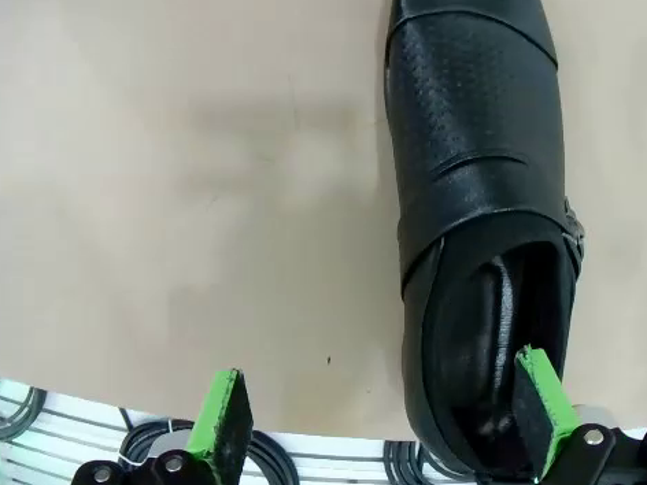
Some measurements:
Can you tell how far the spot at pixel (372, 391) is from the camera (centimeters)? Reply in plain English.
The distance from the camera to the spot at pixel (372, 391) is 27.3 cm.

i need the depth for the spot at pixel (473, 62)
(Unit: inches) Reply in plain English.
From where the picture was taken, the spot at pixel (473, 62) is about 7.3 in away.

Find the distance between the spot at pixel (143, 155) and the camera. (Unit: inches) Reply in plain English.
Measured from the camera, the spot at pixel (143, 155) is 9.5 in away.

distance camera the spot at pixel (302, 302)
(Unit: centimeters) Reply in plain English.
Looking through the camera, the spot at pixel (302, 302) is about 26.0 cm away.

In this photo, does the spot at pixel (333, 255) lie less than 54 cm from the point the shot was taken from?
Yes

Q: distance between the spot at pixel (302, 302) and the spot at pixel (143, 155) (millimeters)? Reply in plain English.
The distance of the spot at pixel (302, 302) from the spot at pixel (143, 155) is about 112 mm.

